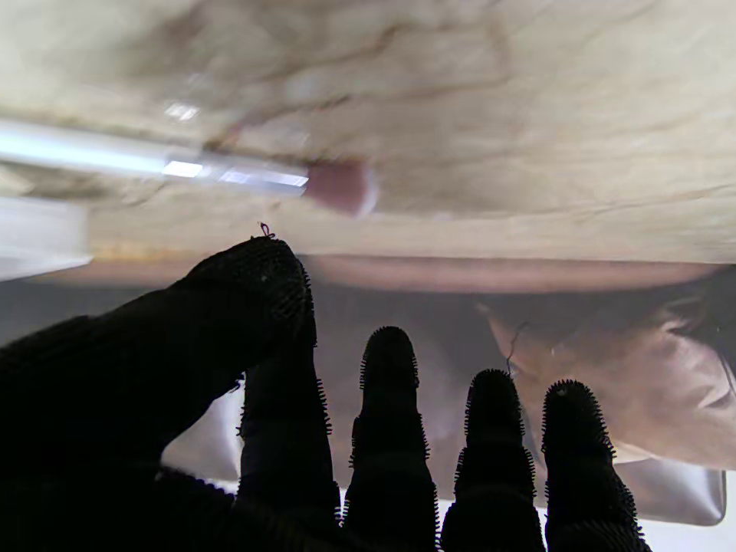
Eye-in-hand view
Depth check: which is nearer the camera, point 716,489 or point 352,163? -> point 352,163
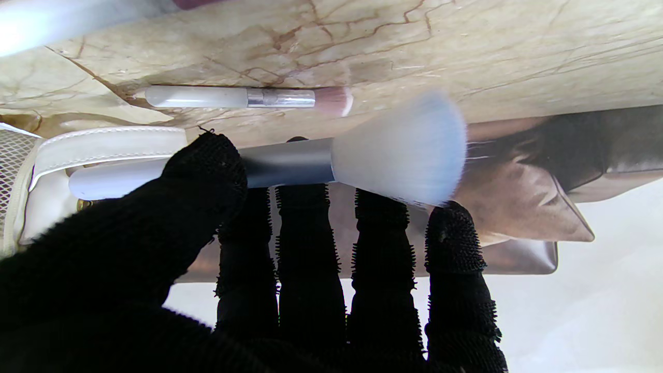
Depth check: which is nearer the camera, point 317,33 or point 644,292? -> point 317,33
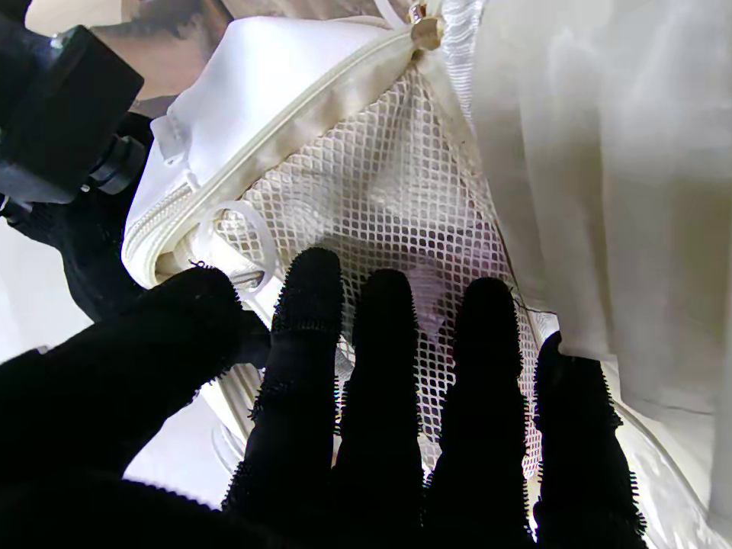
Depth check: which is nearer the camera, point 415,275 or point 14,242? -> point 415,275
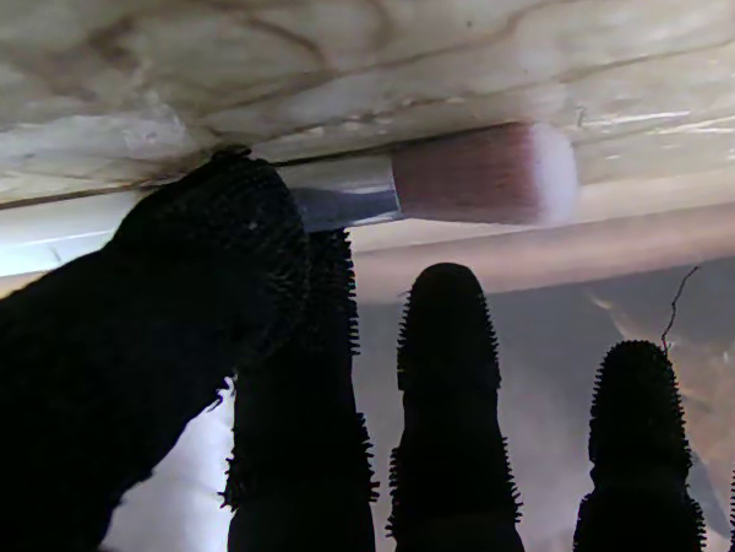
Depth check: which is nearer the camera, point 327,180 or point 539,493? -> point 327,180
